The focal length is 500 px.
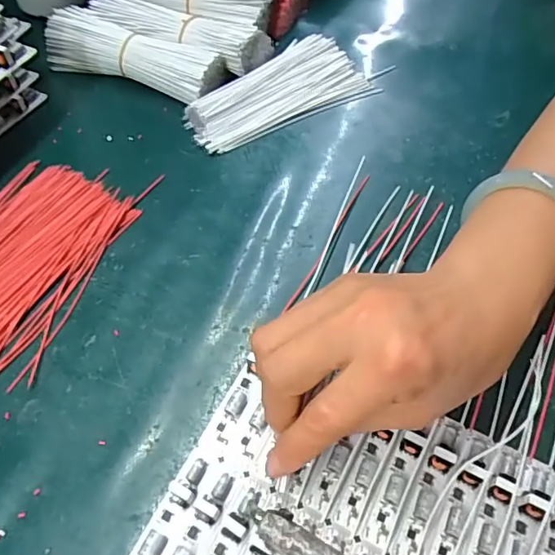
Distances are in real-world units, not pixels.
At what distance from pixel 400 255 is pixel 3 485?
0.257 m

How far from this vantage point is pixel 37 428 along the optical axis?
0.263 metres

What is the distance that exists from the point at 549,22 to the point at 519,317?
445mm

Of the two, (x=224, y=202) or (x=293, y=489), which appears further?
(x=224, y=202)

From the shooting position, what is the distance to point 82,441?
10.21 inches

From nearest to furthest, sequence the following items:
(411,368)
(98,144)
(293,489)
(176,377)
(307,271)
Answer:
(411,368) < (293,489) < (176,377) < (307,271) < (98,144)

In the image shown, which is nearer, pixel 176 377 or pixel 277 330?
pixel 277 330

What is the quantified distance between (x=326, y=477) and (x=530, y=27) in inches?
20.48

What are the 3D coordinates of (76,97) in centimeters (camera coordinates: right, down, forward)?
(-16.2, -14.5, 39.7)

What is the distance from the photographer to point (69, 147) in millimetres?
366

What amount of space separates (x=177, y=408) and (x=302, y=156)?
7.99 inches

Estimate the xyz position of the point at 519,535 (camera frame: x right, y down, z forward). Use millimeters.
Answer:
(112, 119, 237)

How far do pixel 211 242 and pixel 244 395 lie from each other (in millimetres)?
108

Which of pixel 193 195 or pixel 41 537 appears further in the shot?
pixel 193 195

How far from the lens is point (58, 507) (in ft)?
0.797

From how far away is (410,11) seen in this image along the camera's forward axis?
467 millimetres

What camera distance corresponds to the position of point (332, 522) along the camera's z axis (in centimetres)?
24.1

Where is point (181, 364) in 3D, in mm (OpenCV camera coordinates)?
(-54, 49, 284)

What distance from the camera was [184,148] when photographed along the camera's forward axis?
0.371m

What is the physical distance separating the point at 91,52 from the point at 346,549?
1.279ft

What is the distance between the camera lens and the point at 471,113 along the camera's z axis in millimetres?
394

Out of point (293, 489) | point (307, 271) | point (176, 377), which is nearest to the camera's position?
point (293, 489)

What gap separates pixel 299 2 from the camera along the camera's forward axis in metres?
0.441
